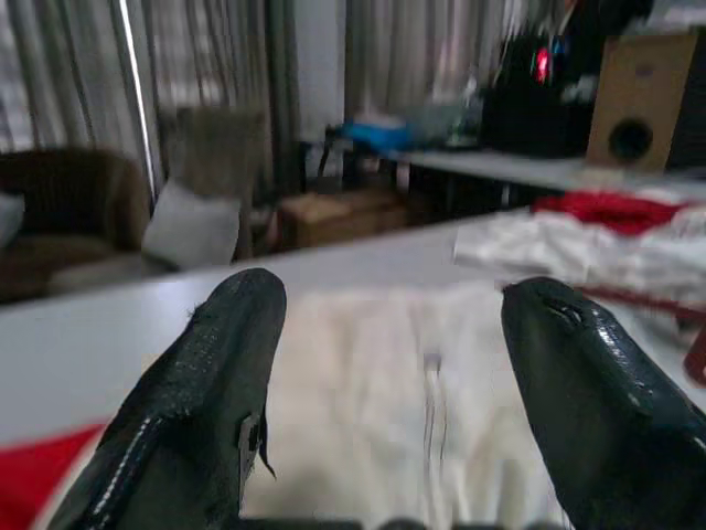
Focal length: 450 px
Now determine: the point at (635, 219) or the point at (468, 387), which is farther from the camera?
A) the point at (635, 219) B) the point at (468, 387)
A
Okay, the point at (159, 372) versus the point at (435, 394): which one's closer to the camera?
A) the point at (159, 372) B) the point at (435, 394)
A
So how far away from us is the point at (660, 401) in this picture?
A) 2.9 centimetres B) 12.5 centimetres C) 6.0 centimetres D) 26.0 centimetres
C
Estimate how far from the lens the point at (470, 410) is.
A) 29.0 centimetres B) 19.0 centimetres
B
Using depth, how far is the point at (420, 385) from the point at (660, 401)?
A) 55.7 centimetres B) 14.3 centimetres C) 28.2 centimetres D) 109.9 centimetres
B
